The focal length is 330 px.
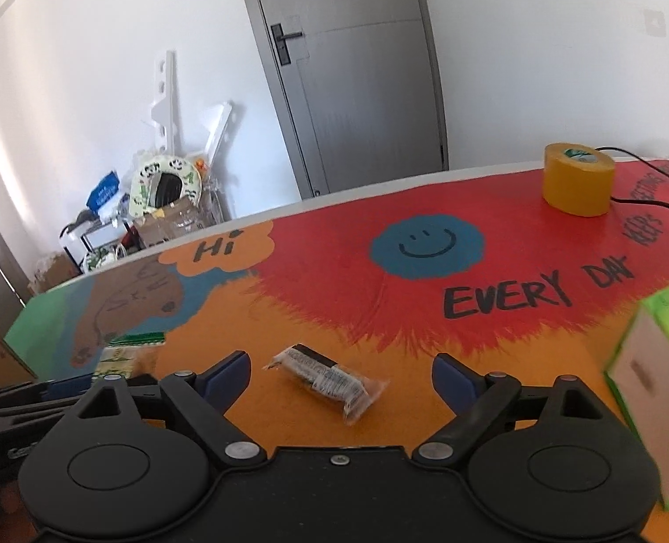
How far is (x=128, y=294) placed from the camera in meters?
0.311

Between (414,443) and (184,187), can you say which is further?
(184,187)

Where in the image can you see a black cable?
(652,167)

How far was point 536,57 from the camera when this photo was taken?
2.106 feet

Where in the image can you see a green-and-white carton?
(648, 383)

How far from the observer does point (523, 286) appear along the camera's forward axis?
19.9 cm

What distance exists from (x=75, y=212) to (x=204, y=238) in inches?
82.61

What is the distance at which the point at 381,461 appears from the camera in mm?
54

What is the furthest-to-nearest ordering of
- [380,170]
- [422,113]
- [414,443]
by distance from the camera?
[380,170]
[422,113]
[414,443]

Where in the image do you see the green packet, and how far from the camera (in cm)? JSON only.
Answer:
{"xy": [128, 352], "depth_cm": 16.6}

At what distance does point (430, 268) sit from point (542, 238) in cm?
10.3

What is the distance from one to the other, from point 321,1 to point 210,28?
0.552 meters

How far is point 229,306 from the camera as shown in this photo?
0.834 feet

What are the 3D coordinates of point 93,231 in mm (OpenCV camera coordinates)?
(-1473, -251, 1606)

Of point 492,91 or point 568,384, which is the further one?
point 492,91

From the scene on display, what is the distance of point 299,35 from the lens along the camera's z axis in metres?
1.282

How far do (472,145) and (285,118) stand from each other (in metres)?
0.916

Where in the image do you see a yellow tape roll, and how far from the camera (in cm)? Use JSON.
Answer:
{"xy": [580, 181], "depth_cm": 22.7}

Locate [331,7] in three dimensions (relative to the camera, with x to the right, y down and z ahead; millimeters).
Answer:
(-24, -1265, 1202)

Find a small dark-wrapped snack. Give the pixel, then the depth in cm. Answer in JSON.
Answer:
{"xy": [331, 381], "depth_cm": 15.9}

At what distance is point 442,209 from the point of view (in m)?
0.297

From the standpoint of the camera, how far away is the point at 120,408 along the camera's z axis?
6.3 cm
